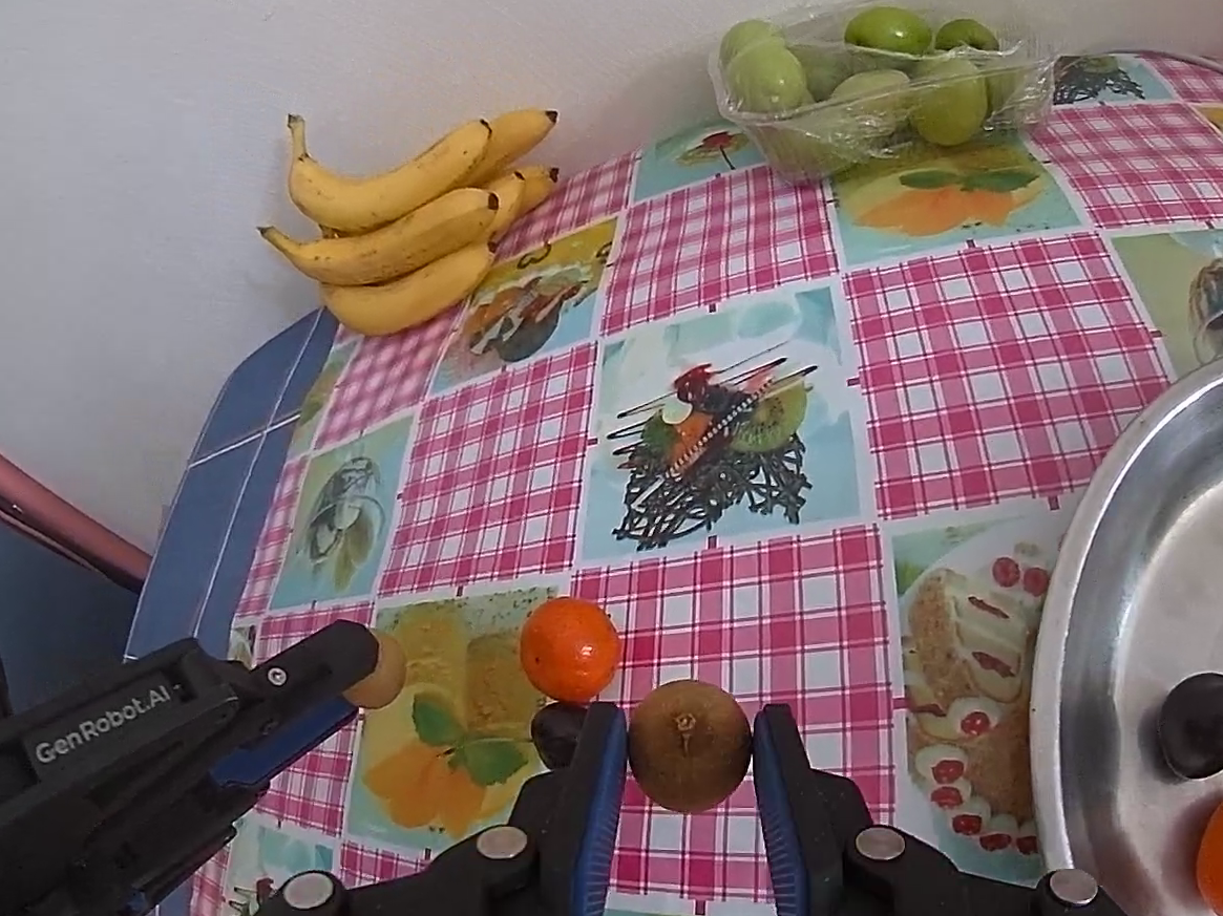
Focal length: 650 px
(1) The metal tray at (1197, 537) is fixed in place; which horizontal direction should the tangerine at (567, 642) be shifted to reach it?
Solution: right
(2) Pretend the robot grabs the tangerine and brings it to the dark plum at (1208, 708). Does the gripper carry it left or right in the frame?
Solution: right
(3) If a person carried the tangerine to the dark plum, would they be moving it farther from the camera or closer to the camera?
Solution: closer
(4) Does the tangerine span less than 70 mm in width? (yes/no)
Solution: yes
(5) Picture-wise, does getting the metal tray at (1197, 537) to the dark plum require moving it down or up?
Solution: down
